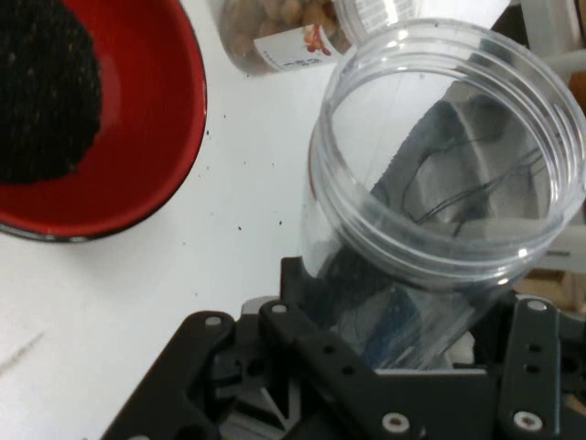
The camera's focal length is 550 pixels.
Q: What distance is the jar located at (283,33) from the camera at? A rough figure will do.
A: ~357 mm
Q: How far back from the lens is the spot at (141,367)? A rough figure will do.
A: ~358 mm
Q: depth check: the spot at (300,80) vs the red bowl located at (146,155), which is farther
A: the spot at (300,80)
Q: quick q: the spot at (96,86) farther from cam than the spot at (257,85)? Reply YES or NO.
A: NO
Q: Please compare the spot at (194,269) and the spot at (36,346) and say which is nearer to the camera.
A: the spot at (36,346)
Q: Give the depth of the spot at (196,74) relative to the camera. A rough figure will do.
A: ~308 mm
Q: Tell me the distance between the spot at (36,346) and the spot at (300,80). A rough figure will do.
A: ~280 mm
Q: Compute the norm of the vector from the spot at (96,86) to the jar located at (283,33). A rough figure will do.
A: ~121 mm
